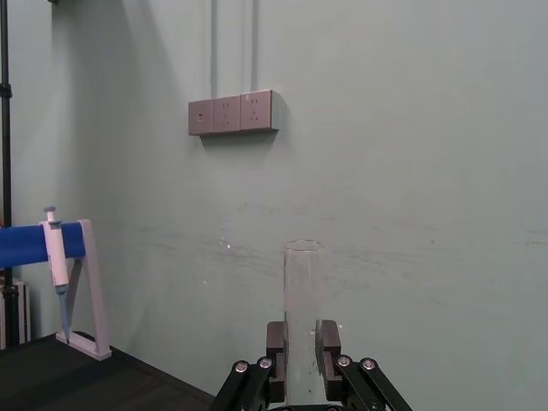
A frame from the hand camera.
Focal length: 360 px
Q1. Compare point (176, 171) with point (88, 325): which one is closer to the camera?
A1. Point (176, 171).

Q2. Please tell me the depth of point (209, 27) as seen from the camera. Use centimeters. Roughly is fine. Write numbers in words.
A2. Ninety-five centimetres.

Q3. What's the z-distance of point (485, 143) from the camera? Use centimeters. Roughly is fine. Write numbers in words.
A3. Sixty-one centimetres.

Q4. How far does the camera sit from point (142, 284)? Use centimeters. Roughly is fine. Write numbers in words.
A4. One hundred fifteen centimetres.

